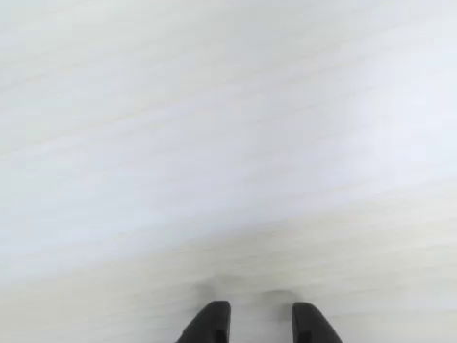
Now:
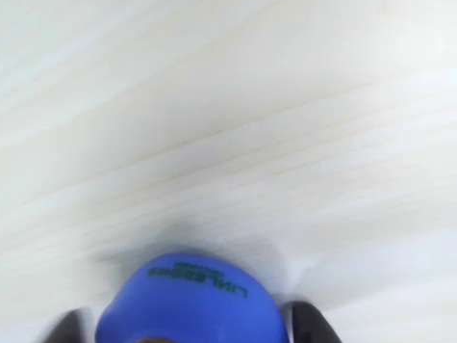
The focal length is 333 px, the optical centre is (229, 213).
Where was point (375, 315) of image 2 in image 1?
[69, 165]
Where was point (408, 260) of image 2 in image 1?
[89, 115]
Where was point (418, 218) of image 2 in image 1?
[94, 81]
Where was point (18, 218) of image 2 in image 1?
out of view
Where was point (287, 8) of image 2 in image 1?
out of view
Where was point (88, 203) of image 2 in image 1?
out of view
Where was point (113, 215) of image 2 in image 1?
out of view
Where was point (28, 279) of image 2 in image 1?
out of view
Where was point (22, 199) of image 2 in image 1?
out of view
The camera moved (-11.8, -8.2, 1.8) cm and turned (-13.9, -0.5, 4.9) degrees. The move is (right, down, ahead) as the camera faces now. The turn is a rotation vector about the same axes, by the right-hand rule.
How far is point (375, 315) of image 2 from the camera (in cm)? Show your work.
Match in image 1: (69, 165)
Lens distortion: small
Without the rotation = (69, 165) rotated by (13.9, 0.5, -4.9) degrees = (55, 93)
Shift in x = 55 − 375 = -320 px
Pixels from centre = 55 − 229 = -174 px
Depth = (focal length × move right − pixels from centre × move ahead) / shift = (333 × (-11.8) − (-174) × 1.8) / (-320) = (-3929.4 − (-313.2)) / (-320) = -3616.2 / (-320) = 11.3 cm
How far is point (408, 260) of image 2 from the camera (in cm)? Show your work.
Match in image 1: (89, 115)
Lens distortion: small
Without the rotation = (89, 115) rotated by (13.9, 0.5, -4.9) degrees = (66, 33)
Shift in x = 66 − 408 = -342 px
Pixels from centre = 66 − 229 = -163 px
Depth = (focal length × move right − pixels from centre × move ahead) / shift = (333 × (-11.8) − (-163) × 1.8) / (-342) = (-3929.4 − (-293.4)) / (-342) = -3636 / (-342) = 10.6 cm
